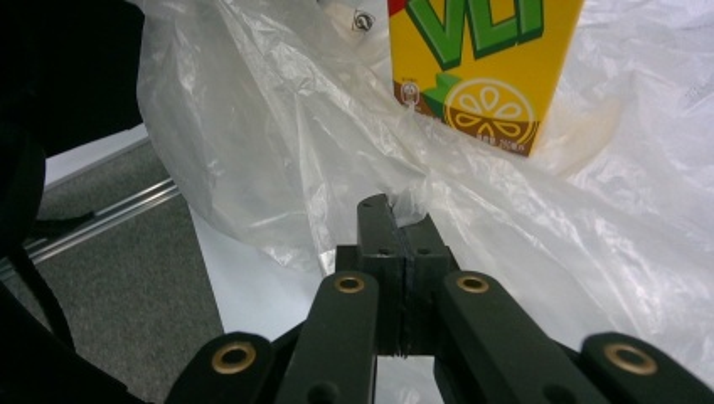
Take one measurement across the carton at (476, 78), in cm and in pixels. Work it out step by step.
Real span ≈ 6.3 cm
Endpoints: (393, 78), (558, 78)
Apparent span = 558 − 393 = 165 px
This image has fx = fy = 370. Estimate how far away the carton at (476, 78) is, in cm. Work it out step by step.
Distance from the camera = focal length × real span / apparent span = 370 × 6.3 / 165 = 14.1 cm
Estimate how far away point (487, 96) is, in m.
0.14
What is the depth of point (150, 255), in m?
0.97
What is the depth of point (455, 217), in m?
0.12
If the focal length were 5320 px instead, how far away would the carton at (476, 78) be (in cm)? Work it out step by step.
Distance from the camera = focal length × real span / apparent span = 5320 × 6.3 / 165 = 203.1 cm
